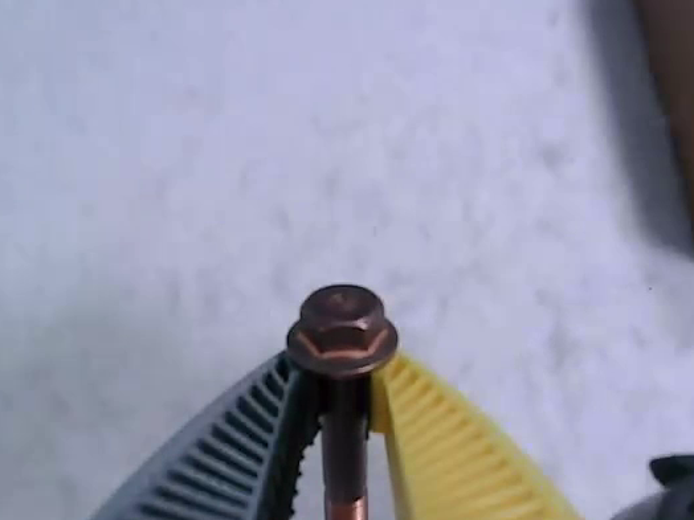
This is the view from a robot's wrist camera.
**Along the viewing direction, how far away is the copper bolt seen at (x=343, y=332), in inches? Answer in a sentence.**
The copper bolt seen at (x=343, y=332) has a depth from the camera of 4.4 in.

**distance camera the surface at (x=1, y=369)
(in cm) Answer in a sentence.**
The distance between the lens and the surface at (x=1, y=369) is 19.3 cm.

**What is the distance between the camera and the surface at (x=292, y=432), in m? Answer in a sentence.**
The distance between the lens and the surface at (x=292, y=432) is 0.101 m.

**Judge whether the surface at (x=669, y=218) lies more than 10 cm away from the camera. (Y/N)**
Y

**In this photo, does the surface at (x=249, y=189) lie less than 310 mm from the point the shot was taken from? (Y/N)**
Y

